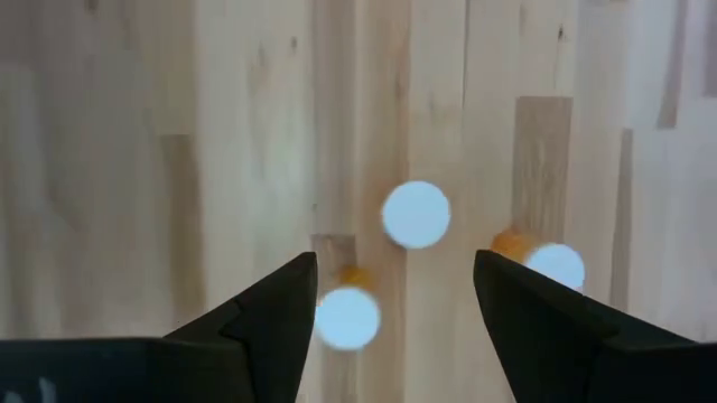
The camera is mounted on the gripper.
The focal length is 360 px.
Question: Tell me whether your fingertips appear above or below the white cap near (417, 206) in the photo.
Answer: The fingertips appear below the white cap near (417, 206) in the photo.

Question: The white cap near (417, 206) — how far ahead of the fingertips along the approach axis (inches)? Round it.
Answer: Approx. 5 inches.

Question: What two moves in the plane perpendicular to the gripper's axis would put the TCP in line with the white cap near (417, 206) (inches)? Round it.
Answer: 1 inch to the right / 1 inch down.

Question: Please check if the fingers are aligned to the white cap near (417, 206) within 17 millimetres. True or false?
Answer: false

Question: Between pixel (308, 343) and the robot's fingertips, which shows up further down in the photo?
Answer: Pixel (308, 343) is further down in the photo.

